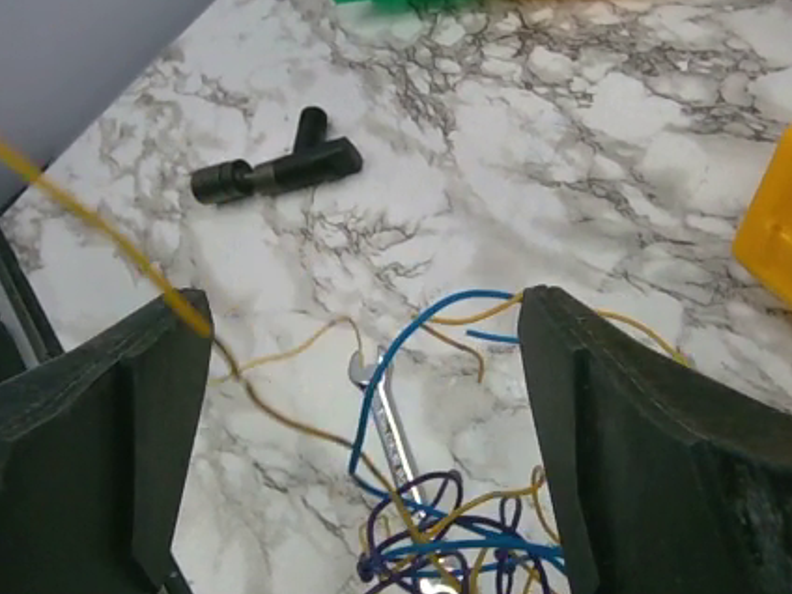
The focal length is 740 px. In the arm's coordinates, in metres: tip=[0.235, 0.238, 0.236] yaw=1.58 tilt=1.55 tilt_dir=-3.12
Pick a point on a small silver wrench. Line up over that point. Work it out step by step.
Small silver wrench: at (385, 419)
Going straight down, the gripper lands at: (608, 551)
Offset right in the picture ≈ -0.102 m
Offset up in the picture ≈ 0.076 m
Picture right, in the arm's axes = (cos(yaw), sin(yaw)) = (cos(1.58), sin(1.58)) = (-0.009, 1.000)
Picture up, in the arm's axes = (-sin(yaw), cos(yaw)) = (-1.000, -0.009)
Move = offset right · picture right + offset up · picture up = -0.102 · (-0.009, 1.000) + 0.076 · (-1.000, -0.009) = (-0.075, -0.103) m
Target = tip + move = (0.235, 0.238) + (-0.075, -0.103) = (0.160, 0.135) m
Distance to move = √((-0.075)² + (-0.103)²) = 0.127 m
Already lined up (within 0.02 m)? 0.127 ≥ 0.02, so no
